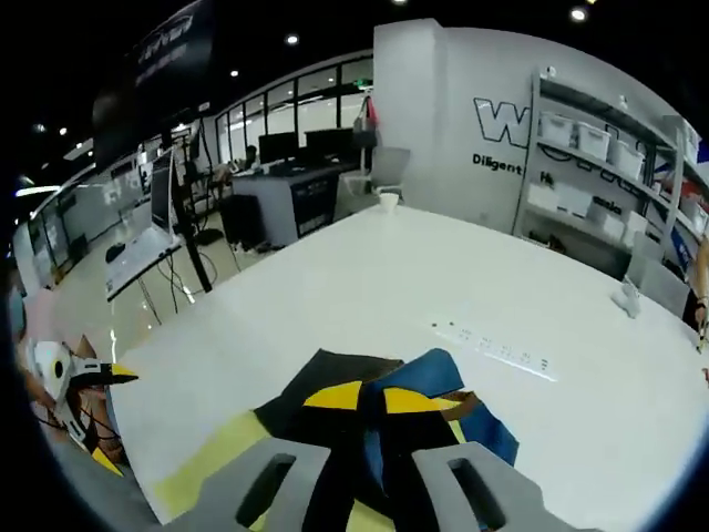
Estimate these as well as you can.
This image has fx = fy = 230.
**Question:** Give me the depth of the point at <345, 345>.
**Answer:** 14.8 inches

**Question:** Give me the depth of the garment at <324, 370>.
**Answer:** 12.9 inches

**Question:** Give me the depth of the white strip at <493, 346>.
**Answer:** 14.2 inches

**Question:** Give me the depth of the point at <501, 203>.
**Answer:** 81.8 inches

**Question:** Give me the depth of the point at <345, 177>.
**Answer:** 84.3 inches

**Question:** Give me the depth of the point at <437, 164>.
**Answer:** 87.1 inches

